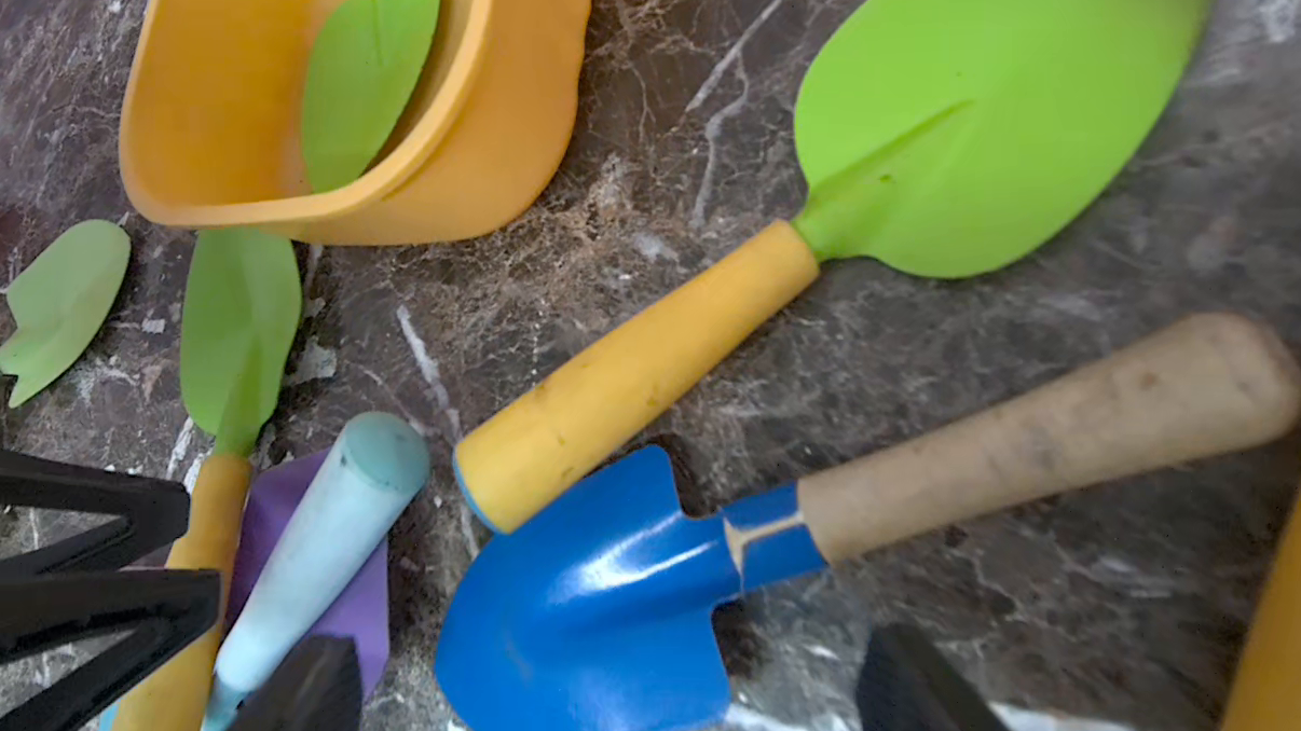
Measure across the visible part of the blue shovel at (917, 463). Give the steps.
True size ≈ 20.1 cm
Endpoints: (450, 702), (1212, 313)
Size in pixels = √((1212 − 450)² + (702 − 313)²) = 856 px
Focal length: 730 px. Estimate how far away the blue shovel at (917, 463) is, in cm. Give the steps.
Depth = focal length × true size ÷ size in pixels = 730 × 20.1 ÷ 856 = 17.1 cm
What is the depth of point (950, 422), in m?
0.166
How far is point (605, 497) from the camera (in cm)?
19.3
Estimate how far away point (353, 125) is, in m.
0.274
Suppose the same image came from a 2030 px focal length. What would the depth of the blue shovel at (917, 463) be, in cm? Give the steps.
Depth = focal length × true size ÷ size in pixels = 2030 × 20.1 ÷ 856 = 47.7 cm
